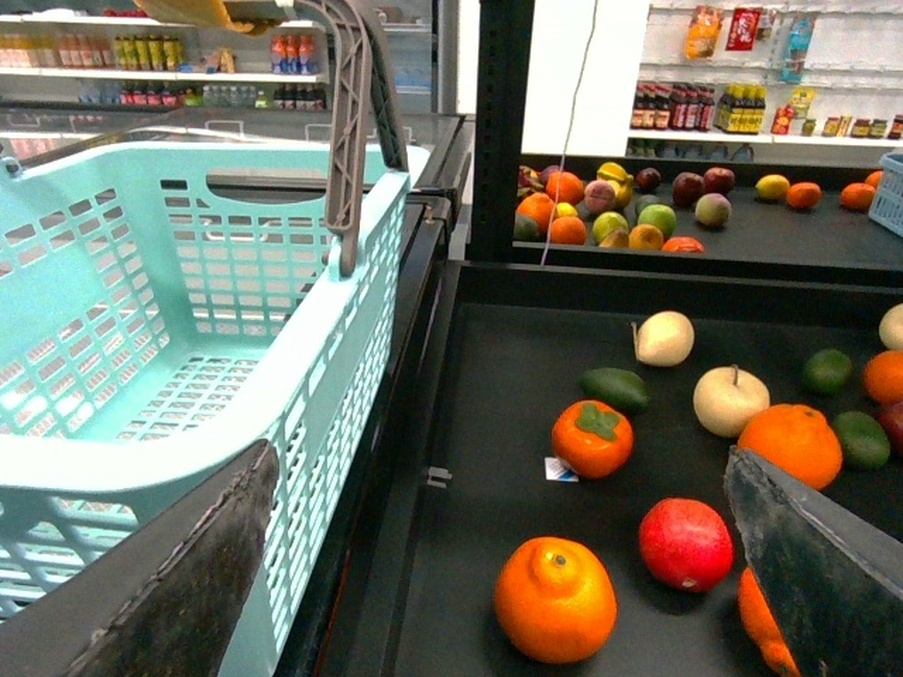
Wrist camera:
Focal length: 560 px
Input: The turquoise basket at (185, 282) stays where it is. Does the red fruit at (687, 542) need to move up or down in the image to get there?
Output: up
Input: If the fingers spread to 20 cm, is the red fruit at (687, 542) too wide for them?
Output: nope
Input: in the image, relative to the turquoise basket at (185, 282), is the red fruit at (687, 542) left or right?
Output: right
